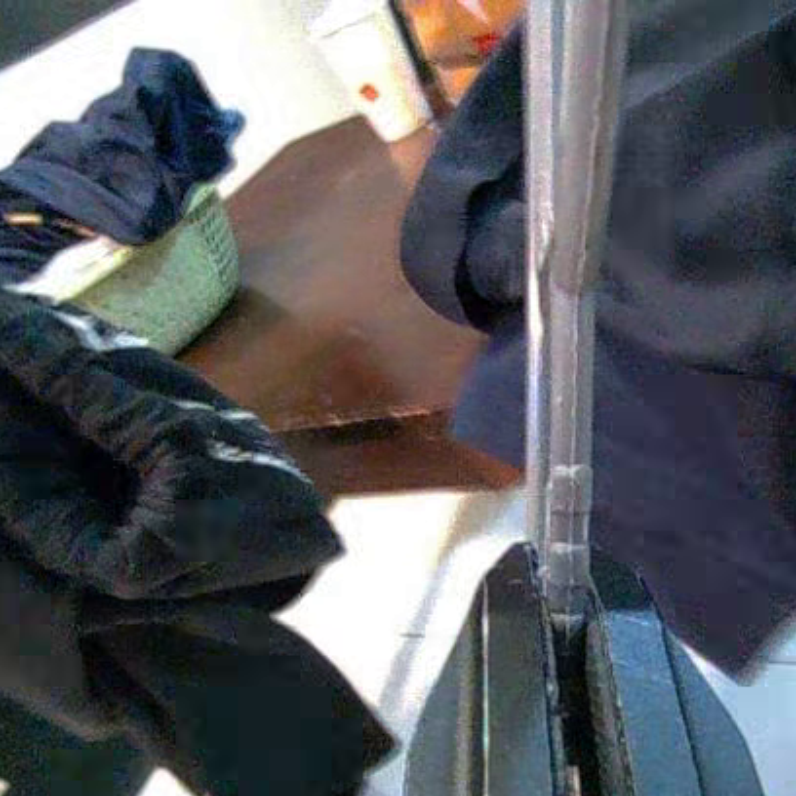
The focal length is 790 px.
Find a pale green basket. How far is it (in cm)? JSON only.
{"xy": [160, 291], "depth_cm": 60.3}
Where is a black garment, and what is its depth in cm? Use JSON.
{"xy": [118, 170], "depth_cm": 57.0}
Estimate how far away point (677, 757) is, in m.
0.070
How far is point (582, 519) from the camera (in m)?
0.089
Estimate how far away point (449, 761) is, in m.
0.071
